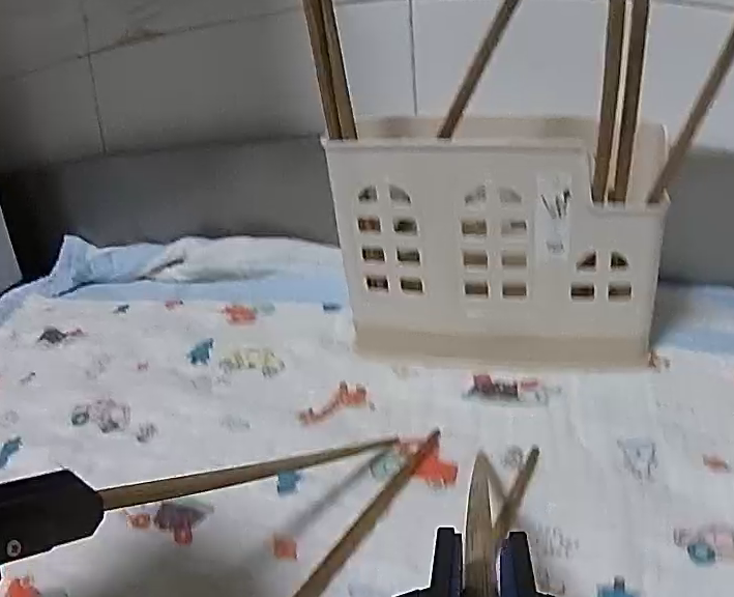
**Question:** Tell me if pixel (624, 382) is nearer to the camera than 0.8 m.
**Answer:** Yes.

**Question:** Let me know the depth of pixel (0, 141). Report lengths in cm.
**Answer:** 65.8 cm.

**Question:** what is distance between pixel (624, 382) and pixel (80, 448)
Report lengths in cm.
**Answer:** 33.9 cm.

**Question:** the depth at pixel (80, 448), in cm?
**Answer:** 36.6 cm.

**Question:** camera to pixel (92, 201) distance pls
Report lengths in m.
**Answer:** 0.608 m.

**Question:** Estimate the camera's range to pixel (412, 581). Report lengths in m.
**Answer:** 0.252 m.

